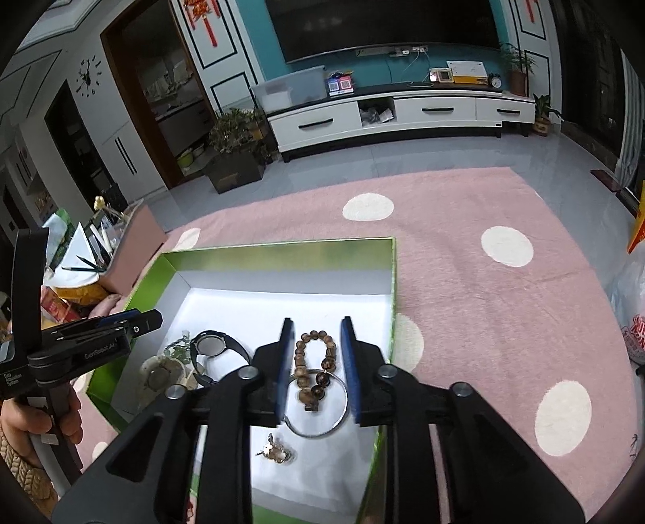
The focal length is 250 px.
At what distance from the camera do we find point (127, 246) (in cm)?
36.2

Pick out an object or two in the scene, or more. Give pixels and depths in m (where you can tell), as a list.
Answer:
- box [282, 246]: 0.211 m
- plastic bag [633, 314]
- wooden bead bracelet [318, 362]
- small pendant [276, 451]: 0.141 m

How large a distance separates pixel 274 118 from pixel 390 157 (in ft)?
2.617

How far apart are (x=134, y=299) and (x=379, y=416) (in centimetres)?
28.4

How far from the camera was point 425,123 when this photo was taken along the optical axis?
4.501 ft

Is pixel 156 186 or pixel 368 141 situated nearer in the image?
pixel 368 141

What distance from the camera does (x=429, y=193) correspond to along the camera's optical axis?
324 millimetres

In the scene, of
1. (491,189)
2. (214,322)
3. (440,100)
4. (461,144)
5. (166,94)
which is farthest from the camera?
(166,94)

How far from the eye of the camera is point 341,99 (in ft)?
4.353

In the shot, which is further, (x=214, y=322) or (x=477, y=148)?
(x=477, y=148)

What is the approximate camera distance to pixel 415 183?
0.345 metres

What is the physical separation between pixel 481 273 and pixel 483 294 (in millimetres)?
28

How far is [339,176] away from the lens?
1.369 metres

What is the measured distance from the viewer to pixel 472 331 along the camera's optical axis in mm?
181

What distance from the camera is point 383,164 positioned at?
4.413 feet

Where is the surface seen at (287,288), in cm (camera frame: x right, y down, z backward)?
(-3.3, 2.8, -25.7)

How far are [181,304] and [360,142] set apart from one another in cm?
162.2

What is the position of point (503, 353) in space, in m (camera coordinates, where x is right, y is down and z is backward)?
(0.156, 0.077, -0.157)
